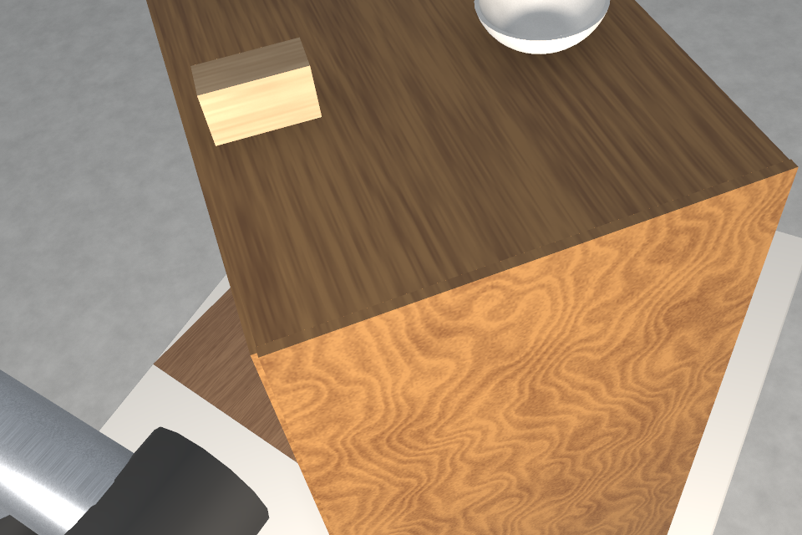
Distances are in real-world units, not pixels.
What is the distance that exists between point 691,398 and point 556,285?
0.237 meters

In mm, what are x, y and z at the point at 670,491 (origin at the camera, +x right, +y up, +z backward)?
(246, -205, -785)

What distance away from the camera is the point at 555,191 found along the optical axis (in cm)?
47.7

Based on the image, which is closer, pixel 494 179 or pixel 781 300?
pixel 494 179

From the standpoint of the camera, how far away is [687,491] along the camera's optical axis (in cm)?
93.6

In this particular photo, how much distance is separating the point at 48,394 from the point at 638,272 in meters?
1.794

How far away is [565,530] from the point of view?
2.507 feet

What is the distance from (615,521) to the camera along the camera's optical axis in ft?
2.598

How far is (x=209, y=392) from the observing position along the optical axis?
42.49 inches

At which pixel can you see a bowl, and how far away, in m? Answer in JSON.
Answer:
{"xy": [540, 22], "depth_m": 0.567}

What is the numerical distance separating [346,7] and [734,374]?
674 millimetres

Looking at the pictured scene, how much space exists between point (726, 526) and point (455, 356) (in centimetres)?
135.9

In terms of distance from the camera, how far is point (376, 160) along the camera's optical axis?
50.8 centimetres

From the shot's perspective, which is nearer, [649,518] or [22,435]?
[22,435]

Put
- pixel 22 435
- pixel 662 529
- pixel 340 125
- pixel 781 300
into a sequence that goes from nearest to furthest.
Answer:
pixel 22 435, pixel 340 125, pixel 662 529, pixel 781 300

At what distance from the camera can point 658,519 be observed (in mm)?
832

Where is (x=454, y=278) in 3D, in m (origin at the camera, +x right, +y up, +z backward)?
(0.028, -0.006, -0.446)

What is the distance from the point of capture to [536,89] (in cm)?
53.3
